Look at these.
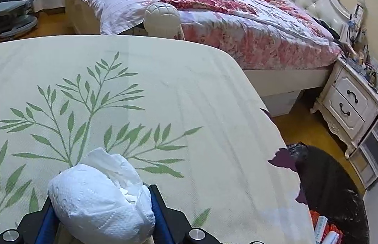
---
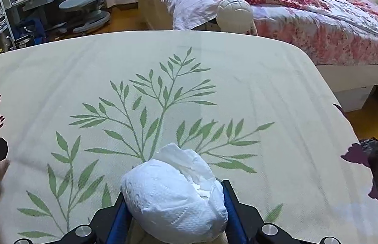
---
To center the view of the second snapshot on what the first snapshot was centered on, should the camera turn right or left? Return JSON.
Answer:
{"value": "right"}
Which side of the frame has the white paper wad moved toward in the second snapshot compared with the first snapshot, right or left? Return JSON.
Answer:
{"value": "right"}
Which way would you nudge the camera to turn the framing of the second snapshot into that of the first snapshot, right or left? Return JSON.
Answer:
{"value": "right"}
